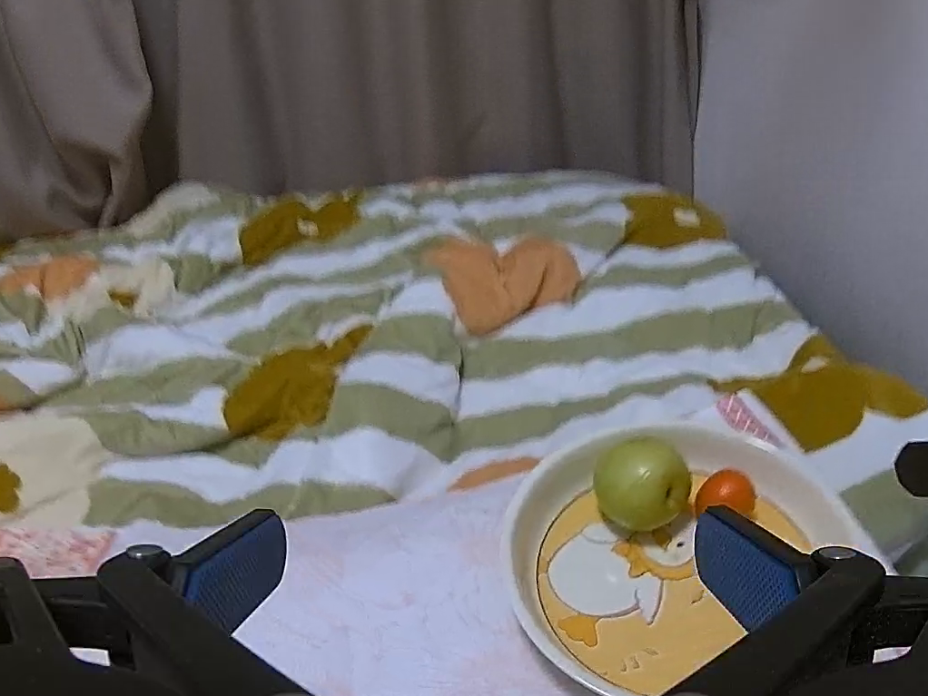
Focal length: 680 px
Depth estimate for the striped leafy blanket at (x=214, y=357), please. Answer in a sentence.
Its depth is about 82.7 cm.

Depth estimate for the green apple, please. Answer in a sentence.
Its depth is about 36.2 cm.

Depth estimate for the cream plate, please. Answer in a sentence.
Its depth is about 34.1 cm.

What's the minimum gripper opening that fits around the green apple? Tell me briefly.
Looks like 5.5 cm.

